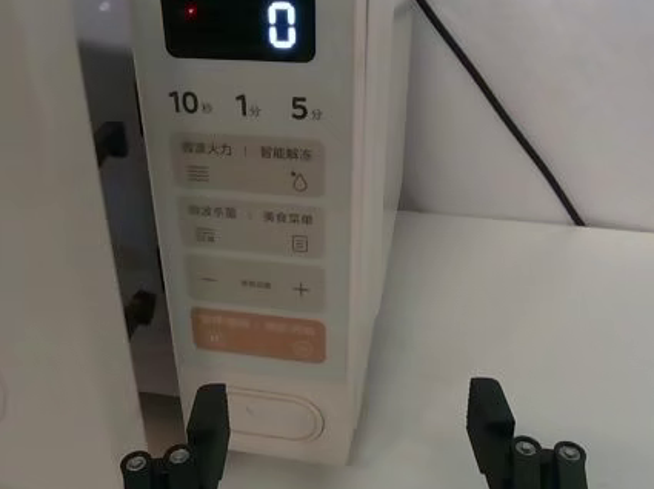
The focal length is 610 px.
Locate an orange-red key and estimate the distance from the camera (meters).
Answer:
[259,335], 0.261 meters

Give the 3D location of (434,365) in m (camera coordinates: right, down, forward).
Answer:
(0.066, 0.074, 0.381)

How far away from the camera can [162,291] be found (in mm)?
269

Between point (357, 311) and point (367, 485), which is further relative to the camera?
point (367, 485)

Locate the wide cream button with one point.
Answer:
(263, 417)

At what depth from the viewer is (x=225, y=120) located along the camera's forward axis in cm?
21.3

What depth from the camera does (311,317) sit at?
0.252 metres

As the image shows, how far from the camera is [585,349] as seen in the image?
39.3cm

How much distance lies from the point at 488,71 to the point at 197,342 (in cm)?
33.0

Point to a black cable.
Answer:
(494, 103)

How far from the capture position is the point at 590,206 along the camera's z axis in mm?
518

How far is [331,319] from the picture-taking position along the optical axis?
0.251m

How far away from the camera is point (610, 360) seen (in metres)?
0.385

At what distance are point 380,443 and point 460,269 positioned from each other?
0.181 meters

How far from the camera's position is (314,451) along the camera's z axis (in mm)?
294

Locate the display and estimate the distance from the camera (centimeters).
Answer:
[236, 23], 19.5 centimeters

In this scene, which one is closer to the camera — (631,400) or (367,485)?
(367,485)

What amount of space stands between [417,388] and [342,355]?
0.121m

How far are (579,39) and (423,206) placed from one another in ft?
0.626

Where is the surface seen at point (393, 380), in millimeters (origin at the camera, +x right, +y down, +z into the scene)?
(39, 81, 370)

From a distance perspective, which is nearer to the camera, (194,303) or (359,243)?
(359,243)
